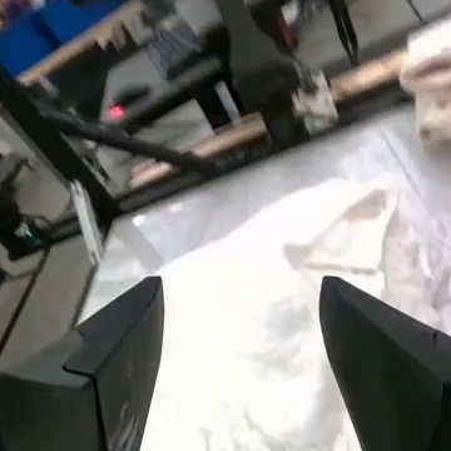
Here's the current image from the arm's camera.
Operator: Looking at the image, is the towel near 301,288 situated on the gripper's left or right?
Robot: right
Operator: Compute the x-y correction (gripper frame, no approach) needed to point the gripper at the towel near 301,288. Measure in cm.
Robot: right 7.4, down 11.5
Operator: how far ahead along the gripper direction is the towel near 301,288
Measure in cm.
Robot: 21.1
